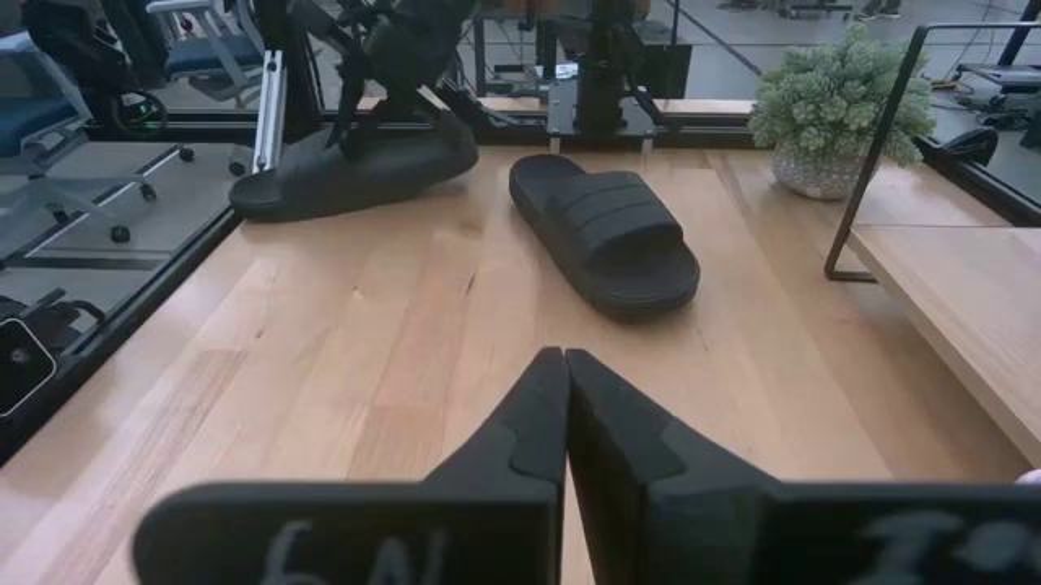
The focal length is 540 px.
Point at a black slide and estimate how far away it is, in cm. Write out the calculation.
Pixel: (605, 226)
Endpoints: (557, 266), (653, 194)
Apparent span = √((653 - 557)² + (266 - 194)²) = 120 px
Physical span ≈ 8.9 cm
Depth = focal length · physical span / apparent span = 540 · 8.9 / 120 = 40.0 cm
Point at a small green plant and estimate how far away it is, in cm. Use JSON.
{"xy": [822, 96], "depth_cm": 43.7}
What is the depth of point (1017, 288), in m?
0.32
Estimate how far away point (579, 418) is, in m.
0.09
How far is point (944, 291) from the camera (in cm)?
32.0
